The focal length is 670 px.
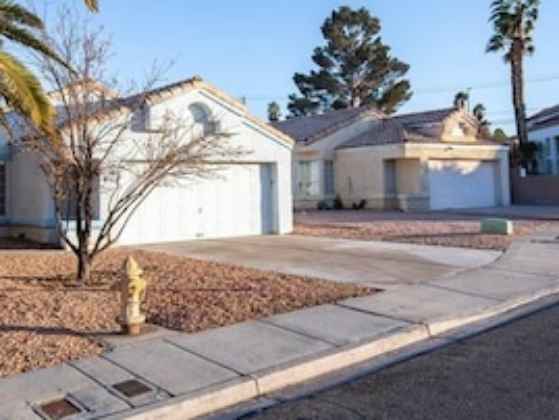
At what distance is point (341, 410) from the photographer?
5.84m

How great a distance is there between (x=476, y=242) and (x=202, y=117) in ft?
26.9

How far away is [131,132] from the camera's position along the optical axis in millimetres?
17379

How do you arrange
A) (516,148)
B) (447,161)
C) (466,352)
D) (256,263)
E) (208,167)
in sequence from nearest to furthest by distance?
(466,352) < (256,263) < (208,167) < (447,161) < (516,148)

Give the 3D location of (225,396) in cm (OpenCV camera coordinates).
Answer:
(-48, 164, 617)

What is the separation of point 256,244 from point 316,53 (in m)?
36.4

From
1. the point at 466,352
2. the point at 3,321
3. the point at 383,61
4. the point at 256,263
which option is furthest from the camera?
the point at 383,61

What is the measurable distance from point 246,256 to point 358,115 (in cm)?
2121

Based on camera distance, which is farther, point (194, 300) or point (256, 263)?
point (256, 263)

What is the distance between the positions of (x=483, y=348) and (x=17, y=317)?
19.2 feet

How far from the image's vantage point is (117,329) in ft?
27.4

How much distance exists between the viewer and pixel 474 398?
5.96 meters

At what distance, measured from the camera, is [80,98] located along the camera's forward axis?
11.4m

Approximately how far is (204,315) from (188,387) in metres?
2.79

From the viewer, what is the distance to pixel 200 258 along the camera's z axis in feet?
48.7

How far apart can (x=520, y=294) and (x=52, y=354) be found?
681cm

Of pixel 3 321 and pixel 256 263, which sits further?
pixel 256 263

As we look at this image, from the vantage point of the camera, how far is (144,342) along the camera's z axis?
778 cm

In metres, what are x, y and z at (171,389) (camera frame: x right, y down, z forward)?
(-0.97, 1.60, 6.22)

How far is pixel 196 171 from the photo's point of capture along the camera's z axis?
51.0 feet

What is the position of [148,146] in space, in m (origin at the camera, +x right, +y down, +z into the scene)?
(-2.91, -1.45, 14.82)

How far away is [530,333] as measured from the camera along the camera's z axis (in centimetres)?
808

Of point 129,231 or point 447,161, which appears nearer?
point 129,231
